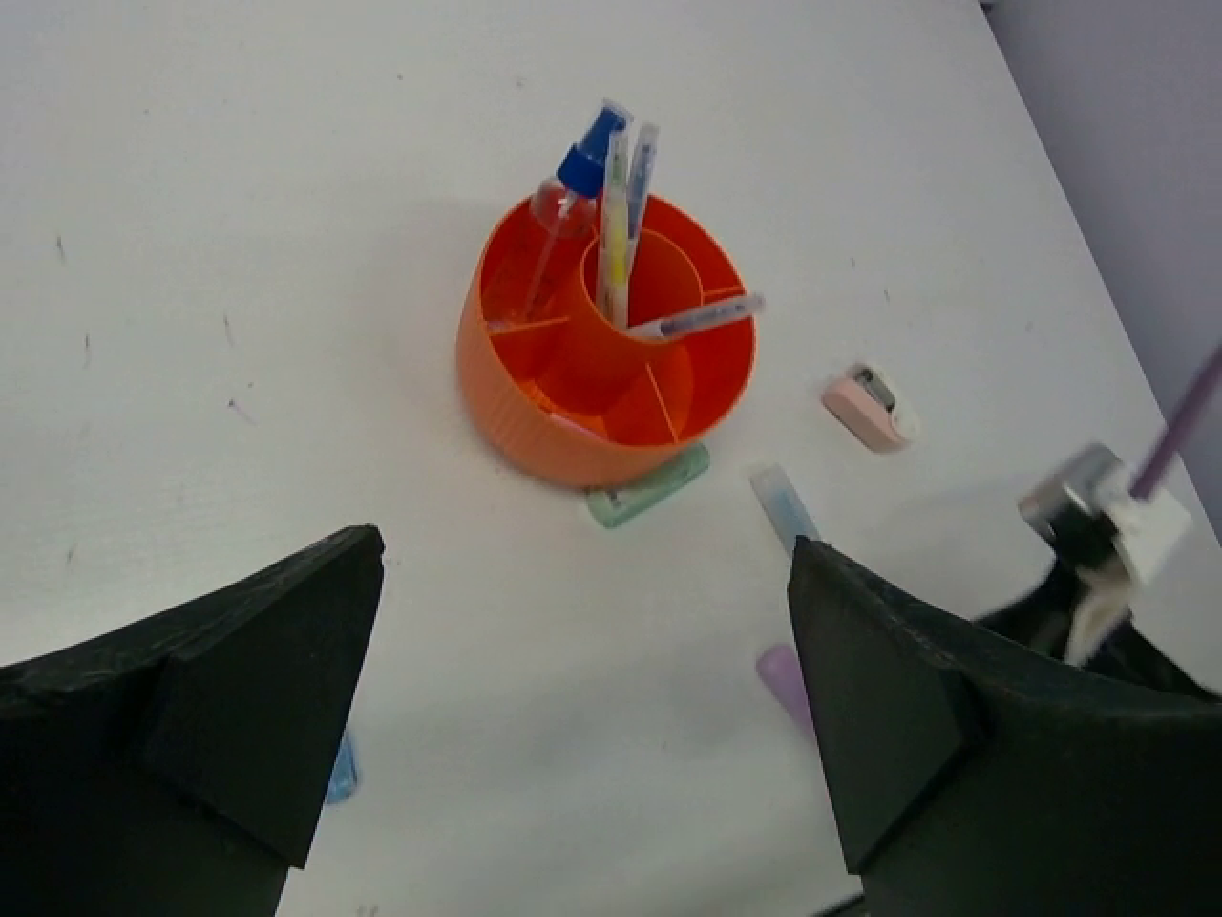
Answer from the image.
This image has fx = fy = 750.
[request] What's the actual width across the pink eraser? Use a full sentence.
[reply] The real width of the pink eraser is roughly 4.2 cm.
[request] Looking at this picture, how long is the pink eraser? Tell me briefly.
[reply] Lengthwise, the pink eraser comes in at around 6.7 cm.
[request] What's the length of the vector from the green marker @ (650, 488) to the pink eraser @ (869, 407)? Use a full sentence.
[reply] The vector from the green marker to the pink eraser has a length of 17.3 cm.
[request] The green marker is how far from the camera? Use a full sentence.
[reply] From the viewpoint of this photo, the green marker is 44.1 cm away.
